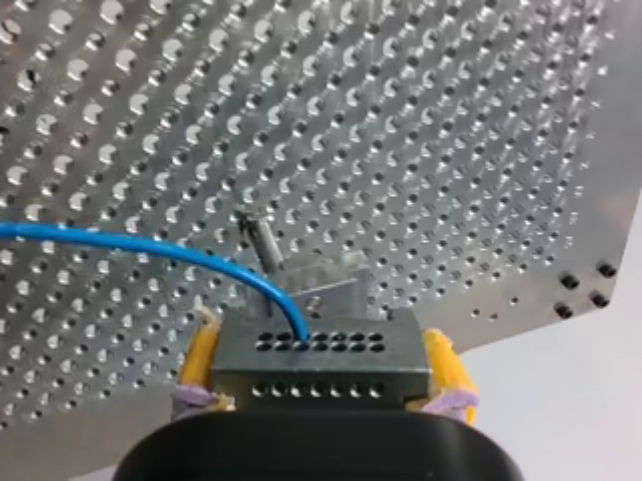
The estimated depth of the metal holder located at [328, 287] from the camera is 0.21 meters.
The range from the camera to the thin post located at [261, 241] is 0.31 meters.
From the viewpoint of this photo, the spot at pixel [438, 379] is 0.12 meters away.
